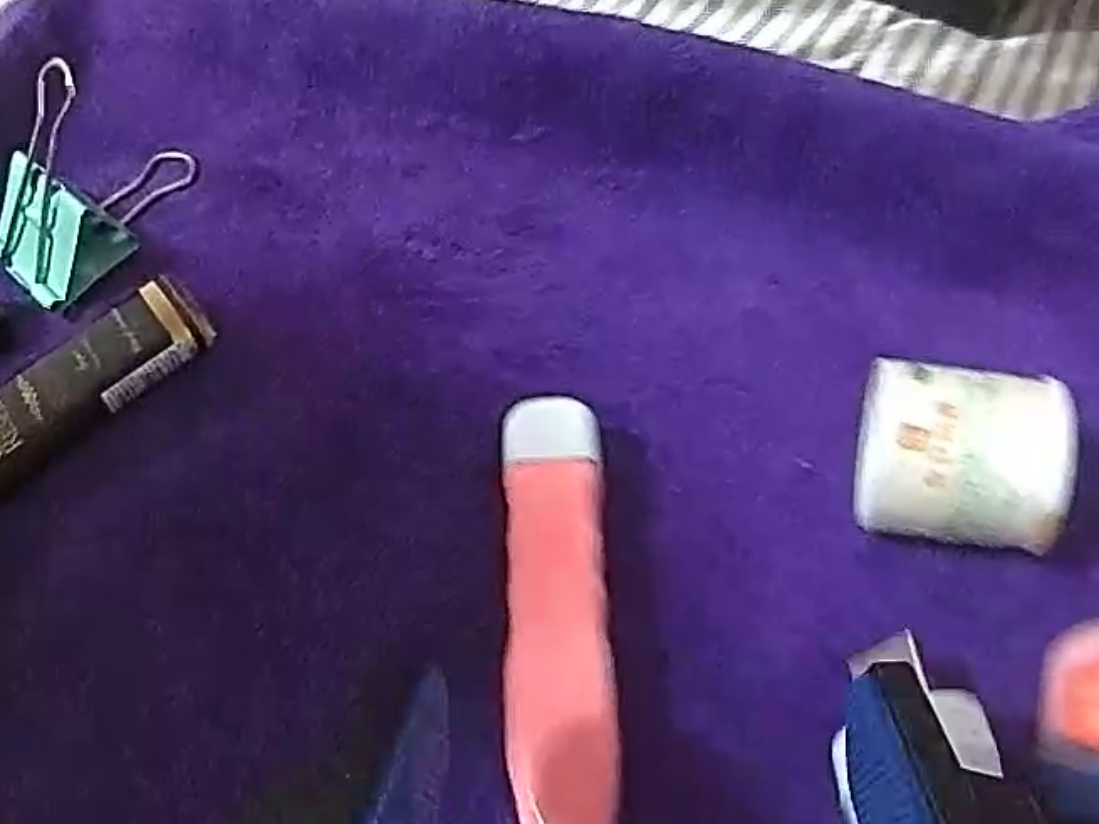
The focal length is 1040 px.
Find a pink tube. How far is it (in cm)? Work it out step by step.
Pixel: (557, 579)
Edge pixels: (505, 669), (612, 664)
Size in pixels = √((612 - 505)² + (669 - 664)²) = 107 px
True size ≈ 1.6 cm
Depth = focal length · true size / size in pixels = 1040 · 1.6 / 107 = 15.6 cm
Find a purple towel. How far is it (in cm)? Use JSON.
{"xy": [445, 207], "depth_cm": 22.7}
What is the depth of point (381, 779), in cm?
8.8
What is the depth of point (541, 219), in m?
0.223
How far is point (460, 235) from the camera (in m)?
0.221
